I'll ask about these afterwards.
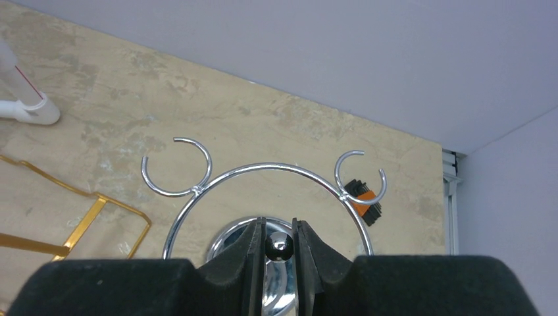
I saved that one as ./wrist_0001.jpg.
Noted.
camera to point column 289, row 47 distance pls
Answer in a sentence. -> That's 0.463 metres.
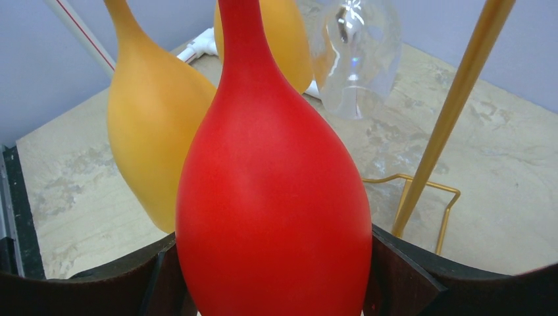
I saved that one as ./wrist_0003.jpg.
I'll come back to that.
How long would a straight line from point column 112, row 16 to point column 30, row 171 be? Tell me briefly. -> Looks like 0.555 metres.
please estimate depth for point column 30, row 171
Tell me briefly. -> About 0.518 metres.
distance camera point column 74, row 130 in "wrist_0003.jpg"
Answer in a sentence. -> I'd say 0.559 metres.
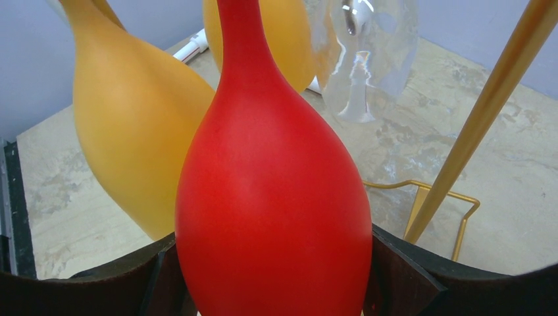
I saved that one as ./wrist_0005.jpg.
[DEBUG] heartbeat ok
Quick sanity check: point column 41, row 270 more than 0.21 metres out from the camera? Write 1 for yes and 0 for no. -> 1
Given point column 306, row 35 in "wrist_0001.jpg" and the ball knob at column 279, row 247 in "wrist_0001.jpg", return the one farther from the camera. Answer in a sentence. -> Point column 306, row 35 in "wrist_0001.jpg" is further.
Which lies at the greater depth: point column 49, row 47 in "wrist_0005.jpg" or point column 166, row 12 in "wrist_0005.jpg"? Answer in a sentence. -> The farther one is point column 166, row 12 in "wrist_0005.jpg".
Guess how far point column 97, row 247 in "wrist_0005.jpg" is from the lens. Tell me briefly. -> Roughly 0.393 metres from the viewpoint.
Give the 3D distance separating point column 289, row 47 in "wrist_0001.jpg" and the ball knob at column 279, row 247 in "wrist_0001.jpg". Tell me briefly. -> Around 0.404 metres, point to point.
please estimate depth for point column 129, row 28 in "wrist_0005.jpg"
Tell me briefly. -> Roughly 0.589 metres from the viewpoint.
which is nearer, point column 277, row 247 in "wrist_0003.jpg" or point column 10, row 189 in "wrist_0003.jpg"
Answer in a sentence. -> It's point column 277, row 247 in "wrist_0003.jpg".
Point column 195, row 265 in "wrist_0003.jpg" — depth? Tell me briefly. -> About 0.080 metres from the camera.
